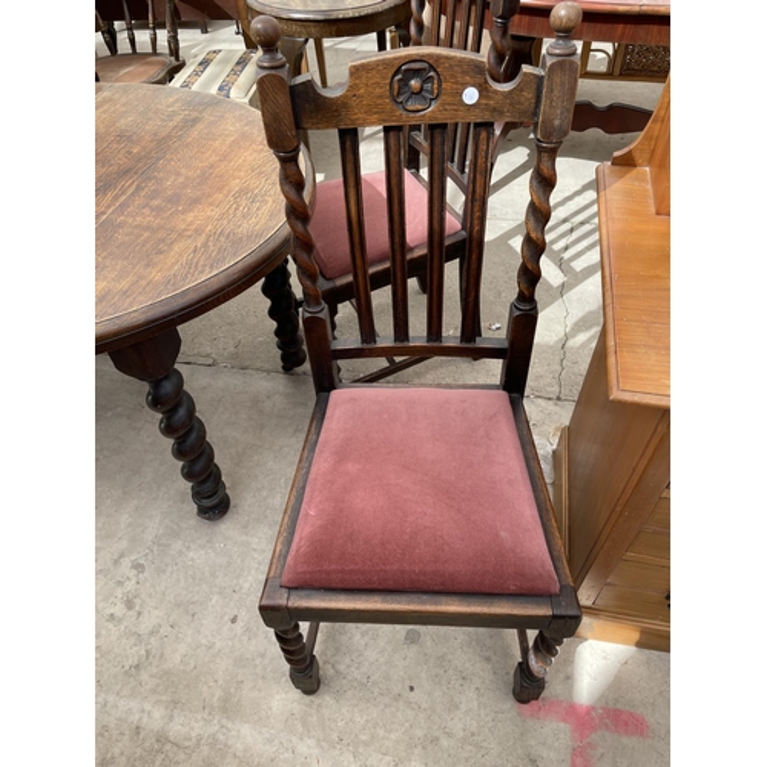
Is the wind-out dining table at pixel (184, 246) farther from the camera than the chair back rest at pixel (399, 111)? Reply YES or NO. YES.
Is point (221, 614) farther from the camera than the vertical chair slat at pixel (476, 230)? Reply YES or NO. YES.
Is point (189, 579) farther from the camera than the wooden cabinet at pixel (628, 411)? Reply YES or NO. YES.
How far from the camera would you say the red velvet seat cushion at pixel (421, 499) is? 1.24 m.
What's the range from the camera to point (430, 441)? 1.34 m.
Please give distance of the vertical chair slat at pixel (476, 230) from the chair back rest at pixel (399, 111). 0.25 m.
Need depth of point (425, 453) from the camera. 1.32 m.
